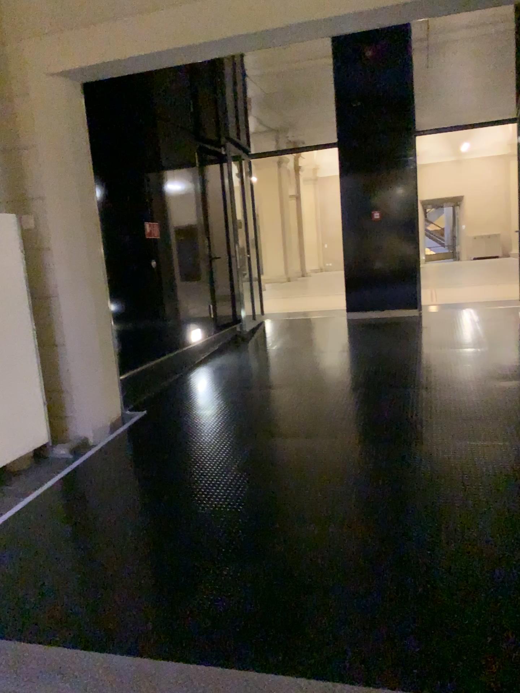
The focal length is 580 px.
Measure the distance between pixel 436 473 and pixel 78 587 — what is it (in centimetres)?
201

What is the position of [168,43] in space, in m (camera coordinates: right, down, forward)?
(-0.65, -2.13, 4.14)

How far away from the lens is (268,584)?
249 centimetres

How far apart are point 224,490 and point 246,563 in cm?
76

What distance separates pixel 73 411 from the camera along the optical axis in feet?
15.7

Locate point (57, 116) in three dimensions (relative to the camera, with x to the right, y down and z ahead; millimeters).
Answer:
(-1585, -1747, 4523)

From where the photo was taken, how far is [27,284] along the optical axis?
14.7 ft

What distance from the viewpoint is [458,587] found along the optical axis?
2.37 meters

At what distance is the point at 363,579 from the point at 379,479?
930mm

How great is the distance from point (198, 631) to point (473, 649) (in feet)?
3.37

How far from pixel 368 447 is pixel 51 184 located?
3136mm

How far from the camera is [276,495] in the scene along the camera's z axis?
3.31 meters

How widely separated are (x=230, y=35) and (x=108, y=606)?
367 cm

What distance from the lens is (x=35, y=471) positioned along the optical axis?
4.08m

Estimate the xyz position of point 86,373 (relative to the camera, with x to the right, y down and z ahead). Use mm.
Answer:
(-1461, 294, 4891)

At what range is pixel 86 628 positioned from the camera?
2.38m

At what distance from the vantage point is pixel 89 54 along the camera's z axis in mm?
4324

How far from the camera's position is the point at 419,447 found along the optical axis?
12.1 feet
